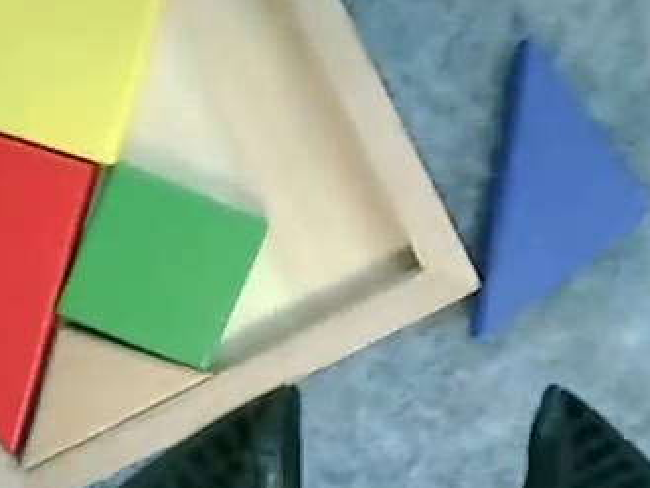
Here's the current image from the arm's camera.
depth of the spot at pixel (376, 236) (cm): 19.9
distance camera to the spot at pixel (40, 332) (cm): 19.5
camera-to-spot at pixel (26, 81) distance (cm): 18.7
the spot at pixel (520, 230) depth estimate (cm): 19.3
